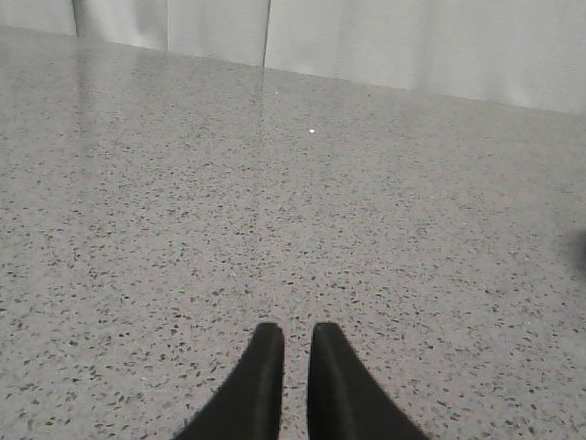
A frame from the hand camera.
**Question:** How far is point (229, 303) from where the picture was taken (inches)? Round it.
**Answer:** 9 in

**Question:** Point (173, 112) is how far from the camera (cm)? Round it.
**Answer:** 45 cm

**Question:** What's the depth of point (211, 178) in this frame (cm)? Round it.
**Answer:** 34 cm

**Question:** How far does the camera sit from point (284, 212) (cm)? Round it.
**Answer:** 31 cm

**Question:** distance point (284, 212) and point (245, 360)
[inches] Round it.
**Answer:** 9 in

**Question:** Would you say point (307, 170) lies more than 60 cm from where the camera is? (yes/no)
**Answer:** No

